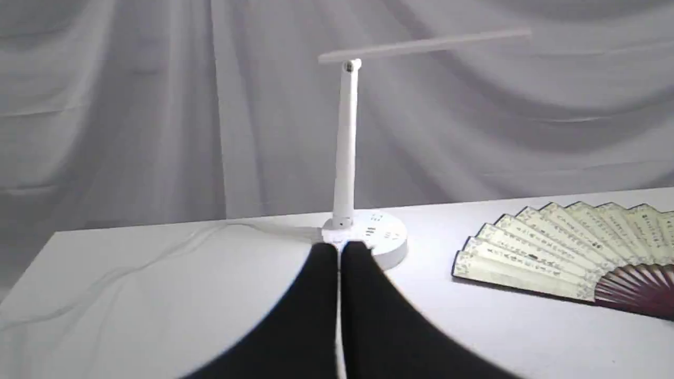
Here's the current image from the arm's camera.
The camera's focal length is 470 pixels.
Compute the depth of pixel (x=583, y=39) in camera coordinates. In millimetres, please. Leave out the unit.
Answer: 1643
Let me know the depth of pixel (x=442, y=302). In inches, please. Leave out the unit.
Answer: 26.4
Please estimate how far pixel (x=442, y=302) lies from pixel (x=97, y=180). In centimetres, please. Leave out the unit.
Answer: 136.3
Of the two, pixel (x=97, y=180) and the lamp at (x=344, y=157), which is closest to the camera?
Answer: lamp at (x=344, y=157)
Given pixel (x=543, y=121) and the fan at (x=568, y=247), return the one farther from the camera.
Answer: pixel (x=543, y=121)
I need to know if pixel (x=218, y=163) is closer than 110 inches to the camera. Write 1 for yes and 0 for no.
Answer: 1
